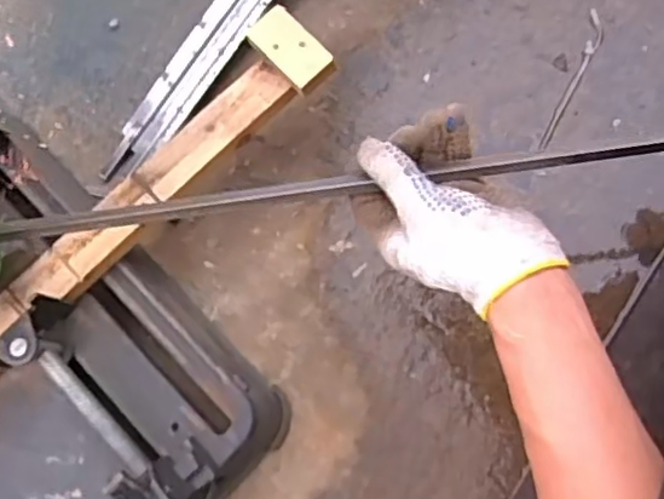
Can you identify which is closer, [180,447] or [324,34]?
[180,447]

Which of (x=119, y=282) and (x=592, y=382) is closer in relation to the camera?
(x=592, y=382)

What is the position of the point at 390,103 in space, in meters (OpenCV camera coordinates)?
(0.063, -0.158, 0.770)

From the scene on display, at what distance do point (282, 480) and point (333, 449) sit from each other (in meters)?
0.055

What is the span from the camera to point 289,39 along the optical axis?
66.1cm

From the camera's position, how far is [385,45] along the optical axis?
778 mm

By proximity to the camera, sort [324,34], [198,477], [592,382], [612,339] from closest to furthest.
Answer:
[592,382] → [198,477] → [612,339] → [324,34]

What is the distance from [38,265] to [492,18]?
51.4 centimetres

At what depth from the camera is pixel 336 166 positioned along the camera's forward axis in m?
0.760

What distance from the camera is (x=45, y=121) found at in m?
0.805

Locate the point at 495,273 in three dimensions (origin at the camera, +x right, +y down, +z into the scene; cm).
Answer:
(9.5, 1.3, 41.4)

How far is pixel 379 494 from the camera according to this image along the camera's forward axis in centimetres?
69.4

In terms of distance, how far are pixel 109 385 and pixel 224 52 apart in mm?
345

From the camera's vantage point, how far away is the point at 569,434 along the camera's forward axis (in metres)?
0.401

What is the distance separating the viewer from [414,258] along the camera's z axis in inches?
17.73

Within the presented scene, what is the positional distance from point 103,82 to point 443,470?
537 millimetres

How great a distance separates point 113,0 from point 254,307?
385mm

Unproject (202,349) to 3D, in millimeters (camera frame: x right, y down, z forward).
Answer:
(-113, 87, 686)

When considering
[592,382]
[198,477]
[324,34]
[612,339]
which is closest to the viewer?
[592,382]

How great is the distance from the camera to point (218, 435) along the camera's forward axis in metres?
0.651

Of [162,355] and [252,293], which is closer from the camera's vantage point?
[162,355]

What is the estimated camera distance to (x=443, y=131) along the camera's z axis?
1.553 feet

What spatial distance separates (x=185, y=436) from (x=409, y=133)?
1.111 feet
